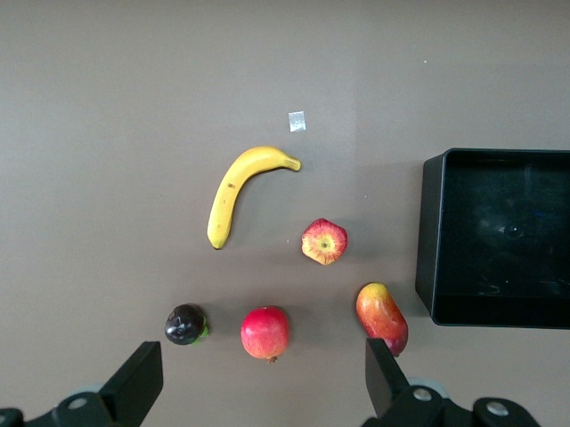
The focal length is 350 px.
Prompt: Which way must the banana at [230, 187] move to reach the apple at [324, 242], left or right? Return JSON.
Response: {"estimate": "right"}

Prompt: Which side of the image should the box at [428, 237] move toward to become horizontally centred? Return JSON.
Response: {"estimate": "left"}

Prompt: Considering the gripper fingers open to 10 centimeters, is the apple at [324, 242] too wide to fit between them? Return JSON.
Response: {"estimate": false}

